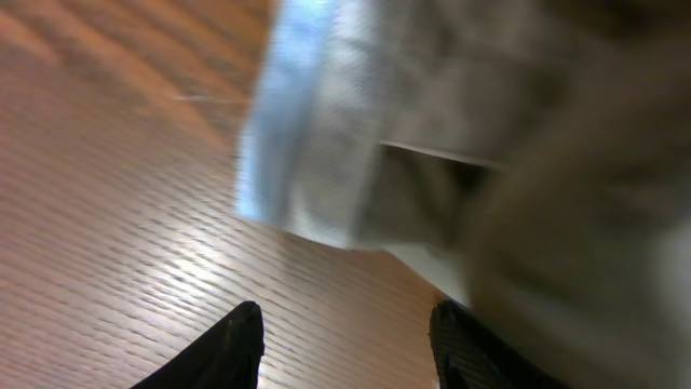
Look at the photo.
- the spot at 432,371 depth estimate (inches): 6
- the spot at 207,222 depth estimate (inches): 5
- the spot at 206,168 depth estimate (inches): 5
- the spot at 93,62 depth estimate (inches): 5
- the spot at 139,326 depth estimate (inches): 5
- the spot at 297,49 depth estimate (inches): 4
